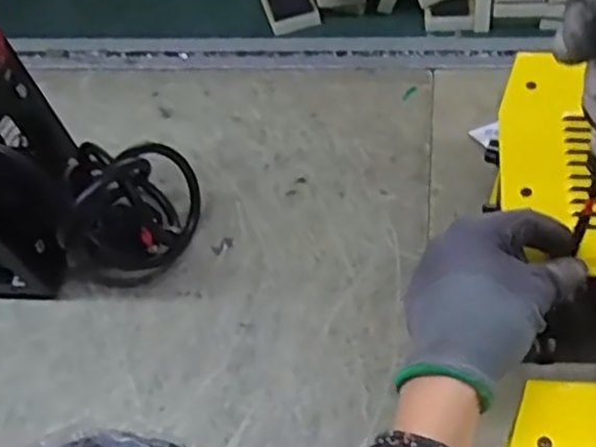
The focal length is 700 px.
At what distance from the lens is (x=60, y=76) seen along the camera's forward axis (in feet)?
2.563

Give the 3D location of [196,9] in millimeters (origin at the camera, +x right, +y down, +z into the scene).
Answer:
(-104, -229, 807)

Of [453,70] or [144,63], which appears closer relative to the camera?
[453,70]

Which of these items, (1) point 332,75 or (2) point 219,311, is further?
(1) point 332,75

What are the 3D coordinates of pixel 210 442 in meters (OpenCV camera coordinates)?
(-0.063, 0.163, 0.523)

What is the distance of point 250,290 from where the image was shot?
23.33 inches

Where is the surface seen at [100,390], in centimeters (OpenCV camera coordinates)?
(-15.0, 13.1, 56.5)

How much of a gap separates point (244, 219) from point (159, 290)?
0.094 m

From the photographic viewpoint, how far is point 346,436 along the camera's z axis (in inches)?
19.84

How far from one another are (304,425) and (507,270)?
0.233 meters

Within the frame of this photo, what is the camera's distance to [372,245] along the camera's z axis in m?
0.598

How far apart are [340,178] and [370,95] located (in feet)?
0.349

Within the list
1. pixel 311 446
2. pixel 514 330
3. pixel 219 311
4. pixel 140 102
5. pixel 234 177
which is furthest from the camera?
pixel 140 102

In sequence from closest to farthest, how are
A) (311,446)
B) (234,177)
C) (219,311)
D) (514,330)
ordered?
(514,330) → (311,446) → (219,311) → (234,177)

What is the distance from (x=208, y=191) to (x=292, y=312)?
0.496 ft

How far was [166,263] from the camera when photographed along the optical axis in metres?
0.624

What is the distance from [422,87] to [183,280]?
0.978ft

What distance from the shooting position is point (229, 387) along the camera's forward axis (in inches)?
21.52

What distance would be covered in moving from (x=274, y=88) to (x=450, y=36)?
189mm

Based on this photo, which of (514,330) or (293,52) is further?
(293,52)

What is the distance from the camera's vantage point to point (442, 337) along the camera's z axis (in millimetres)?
337

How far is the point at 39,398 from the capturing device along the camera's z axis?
0.573m
